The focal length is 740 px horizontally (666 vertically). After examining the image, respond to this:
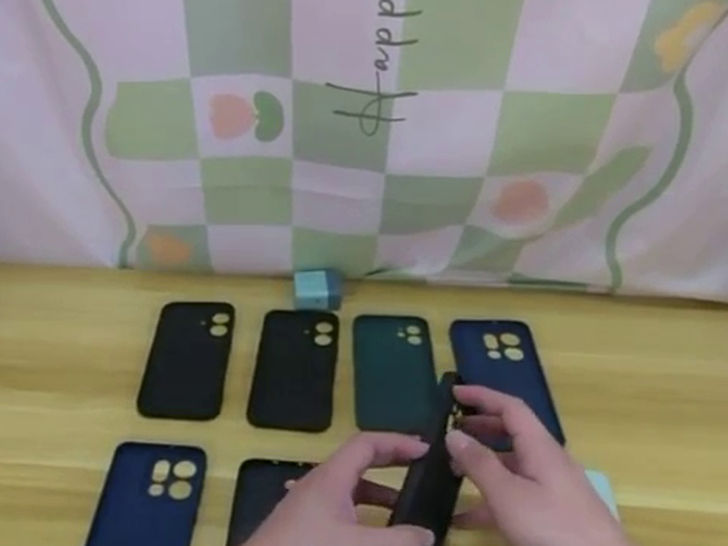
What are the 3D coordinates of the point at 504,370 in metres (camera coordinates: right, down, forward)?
(0.129, 0.102, 0.706)

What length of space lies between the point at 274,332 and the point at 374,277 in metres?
0.136

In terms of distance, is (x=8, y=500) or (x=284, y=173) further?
(x=284, y=173)

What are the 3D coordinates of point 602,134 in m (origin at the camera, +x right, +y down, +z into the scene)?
(0.189, -0.123, 0.617)

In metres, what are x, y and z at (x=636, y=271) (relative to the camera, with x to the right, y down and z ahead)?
(0.261, -0.001, 0.749)

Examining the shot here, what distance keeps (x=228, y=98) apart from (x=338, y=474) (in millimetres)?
360

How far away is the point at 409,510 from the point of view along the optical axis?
46.5cm

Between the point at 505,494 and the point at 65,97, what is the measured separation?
0.484 metres

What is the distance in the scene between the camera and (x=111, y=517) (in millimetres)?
542

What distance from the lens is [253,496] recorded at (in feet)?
1.872

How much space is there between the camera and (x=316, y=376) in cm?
67.9

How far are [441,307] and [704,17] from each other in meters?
0.349

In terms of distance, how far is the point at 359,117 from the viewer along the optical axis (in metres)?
0.607

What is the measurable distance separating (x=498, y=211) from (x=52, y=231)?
0.449 m

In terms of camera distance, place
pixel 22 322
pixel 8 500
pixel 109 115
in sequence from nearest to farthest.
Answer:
pixel 8 500
pixel 109 115
pixel 22 322

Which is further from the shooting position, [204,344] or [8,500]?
[204,344]

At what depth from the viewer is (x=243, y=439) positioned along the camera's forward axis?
0.607 metres

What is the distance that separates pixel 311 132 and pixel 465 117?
128 mm

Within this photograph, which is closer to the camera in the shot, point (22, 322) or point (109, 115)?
point (109, 115)

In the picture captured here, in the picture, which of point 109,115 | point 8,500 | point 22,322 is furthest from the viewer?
point 22,322

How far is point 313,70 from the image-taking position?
58.5 cm

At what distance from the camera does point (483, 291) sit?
0.788 meters

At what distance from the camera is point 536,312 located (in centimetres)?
75.7
